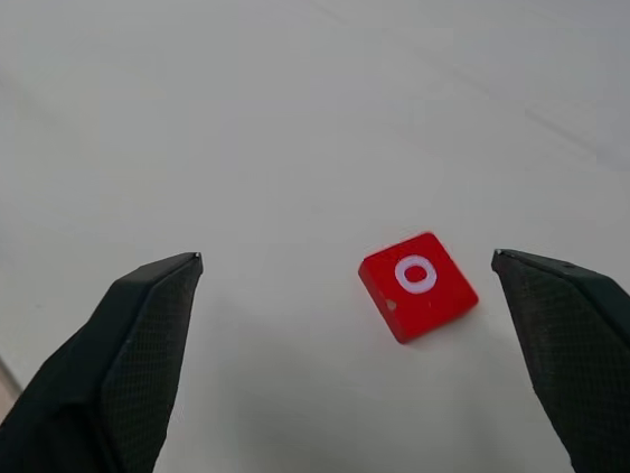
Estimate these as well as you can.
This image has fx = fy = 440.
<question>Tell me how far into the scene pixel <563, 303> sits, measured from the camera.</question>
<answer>7.8 cm</answer>
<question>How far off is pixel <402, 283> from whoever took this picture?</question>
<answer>15.7 cm</answer>
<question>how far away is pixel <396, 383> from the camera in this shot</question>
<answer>14.5 cm</answer>
